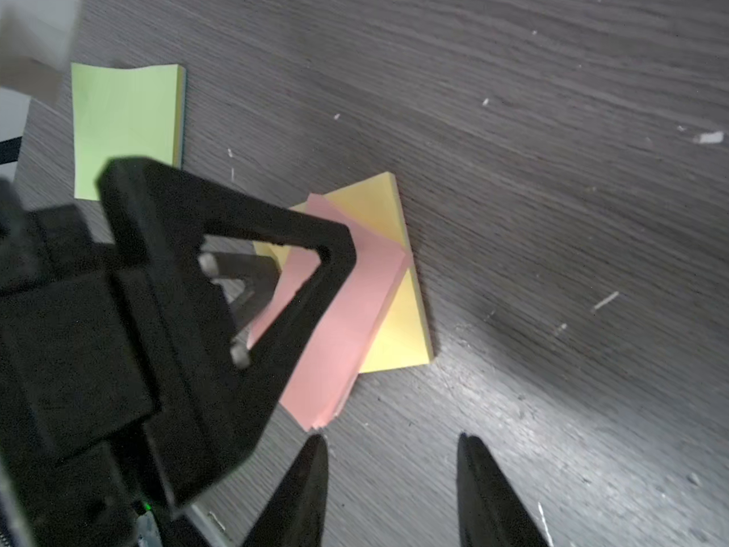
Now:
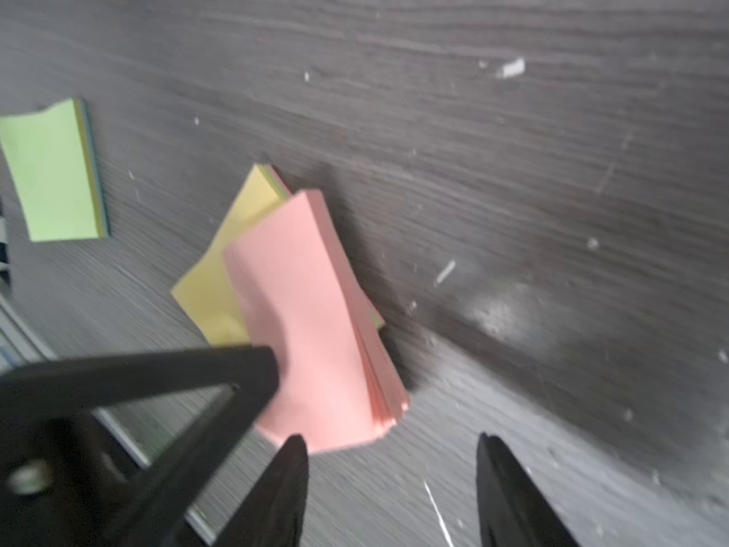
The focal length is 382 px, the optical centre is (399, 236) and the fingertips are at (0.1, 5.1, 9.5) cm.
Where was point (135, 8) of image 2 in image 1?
out of view
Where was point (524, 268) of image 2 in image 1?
[692, 308]
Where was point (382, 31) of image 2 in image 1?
[581, 80]
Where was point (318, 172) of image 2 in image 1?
[478, 188]
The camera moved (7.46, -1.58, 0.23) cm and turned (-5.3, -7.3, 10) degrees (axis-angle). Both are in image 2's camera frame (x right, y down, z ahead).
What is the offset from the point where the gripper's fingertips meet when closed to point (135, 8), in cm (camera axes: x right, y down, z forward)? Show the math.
Same point in image 1: out of view, so can't triangulate
Depth by eye ≈ 18.2 cm
Right of the camera ≈ -12.5 cm
Down from the camera ≈ -10.1 cm
From the fingertips = (right, down, depth) − fingertips = (-12.5, -10.1, 18.2) − (0.1, 5.1, 9.5) = (-12.6, -15.2, 8.7) cm
Would closing now pinch that exact spot? no
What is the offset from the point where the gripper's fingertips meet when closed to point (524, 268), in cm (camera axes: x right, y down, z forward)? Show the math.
Same point in image 1: (692, 308)
Lens distortion: small
With the camera's turn undone = (692, 308) rotated by (5.3, 7.3, -10) degrees = (782, 216)
Shift in x = 782 − 524 = 258 px
Pixels from centre = 782 − 399 = 383 px
Depth = (focal length × move right − pixels from centre × move ahead) / shift = (382 × 7.46 − 383 × 0.23) / 258 = (2849.72 − 88.09) / 258 = 2761.63 / 258 = 10.7 cm
Right of the camera = (x − centre x) × depth / focal length = (524 − 399) × 10.7 / 382 = 3.5 cm
Down from the camera = (y − centre y) × depth / focal length = (268 − 236) × 10.7 / 382 = 0.9 cm
From the fingertips = (right, down, depth) − fingertips = (3.5, 0.9, 10.7) − (0.1, 5.1, 9.5) = (3.4, -4.2, 1.2) cm
Would closing now pinch that exact spot? no
